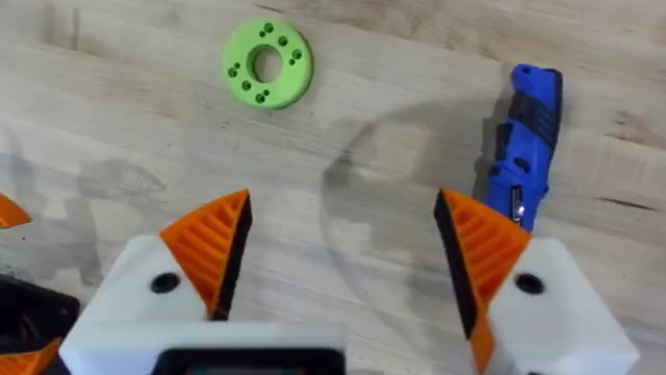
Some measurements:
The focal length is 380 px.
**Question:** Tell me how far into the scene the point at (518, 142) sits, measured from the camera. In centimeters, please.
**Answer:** 34.5 cm

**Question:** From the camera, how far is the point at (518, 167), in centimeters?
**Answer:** 34.5 cm

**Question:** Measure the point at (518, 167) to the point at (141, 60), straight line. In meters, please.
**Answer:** 0.402 m

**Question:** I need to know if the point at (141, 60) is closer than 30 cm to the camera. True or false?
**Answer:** false

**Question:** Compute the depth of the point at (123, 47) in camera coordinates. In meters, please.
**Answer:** 0.416 m

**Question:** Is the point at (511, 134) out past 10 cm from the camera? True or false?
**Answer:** true

